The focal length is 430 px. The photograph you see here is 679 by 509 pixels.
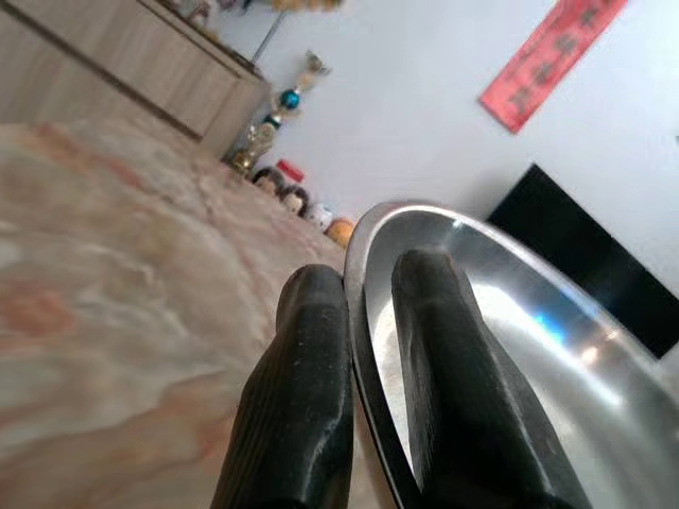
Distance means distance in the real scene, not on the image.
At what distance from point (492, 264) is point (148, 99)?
899 mm

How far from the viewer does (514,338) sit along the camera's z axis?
0.200 m

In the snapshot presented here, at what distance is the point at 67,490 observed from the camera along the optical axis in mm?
177

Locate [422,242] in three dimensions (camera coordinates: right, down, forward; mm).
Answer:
(31, -6, 170)

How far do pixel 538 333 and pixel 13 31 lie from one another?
108.1 centimetres

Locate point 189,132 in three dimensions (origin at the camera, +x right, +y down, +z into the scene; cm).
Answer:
(-32.7, -26.6, 91.1)

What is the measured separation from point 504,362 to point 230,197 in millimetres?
654

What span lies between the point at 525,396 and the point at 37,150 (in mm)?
483

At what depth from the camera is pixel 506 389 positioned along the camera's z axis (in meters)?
0.061

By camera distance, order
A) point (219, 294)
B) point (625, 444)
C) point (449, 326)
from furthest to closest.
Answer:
point (219, 294)
point (625, 444)
point (449, 326)

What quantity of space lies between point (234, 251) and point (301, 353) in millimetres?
459

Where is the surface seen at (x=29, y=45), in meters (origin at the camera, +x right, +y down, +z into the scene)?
(-0.619, -0.419, 0.845)

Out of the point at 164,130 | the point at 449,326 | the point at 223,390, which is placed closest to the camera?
the point at 449,326

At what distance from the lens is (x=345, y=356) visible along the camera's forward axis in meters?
0.068

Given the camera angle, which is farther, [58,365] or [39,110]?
[39,110]

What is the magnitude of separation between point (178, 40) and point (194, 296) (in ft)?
2.290

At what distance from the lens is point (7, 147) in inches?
14.72

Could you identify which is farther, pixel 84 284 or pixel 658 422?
pixel 84 284

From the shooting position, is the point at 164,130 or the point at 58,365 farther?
the point at 164,130

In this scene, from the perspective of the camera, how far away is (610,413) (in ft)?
0.634

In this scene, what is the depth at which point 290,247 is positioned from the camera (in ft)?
2.165

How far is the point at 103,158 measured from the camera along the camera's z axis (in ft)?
1.596

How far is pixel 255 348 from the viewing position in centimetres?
36.2
